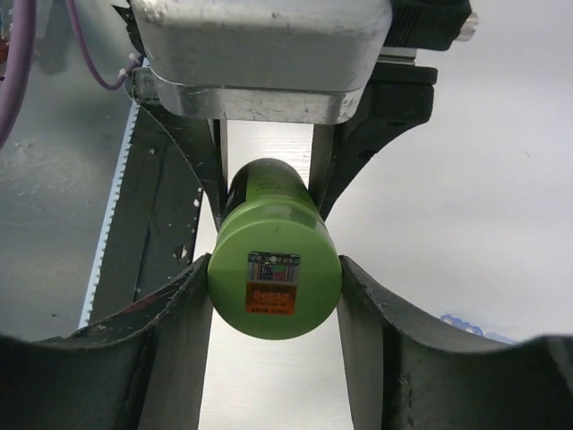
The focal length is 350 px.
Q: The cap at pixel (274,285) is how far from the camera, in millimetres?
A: 127 millimetres
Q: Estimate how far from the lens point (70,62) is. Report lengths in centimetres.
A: 54.8 centimetres
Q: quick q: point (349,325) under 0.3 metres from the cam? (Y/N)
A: Y
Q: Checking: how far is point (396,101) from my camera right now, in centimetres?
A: 11.7 centimetres
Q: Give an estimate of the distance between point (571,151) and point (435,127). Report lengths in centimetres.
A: 14.7 centimetres
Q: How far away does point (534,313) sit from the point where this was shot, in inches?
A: 13.7 inches
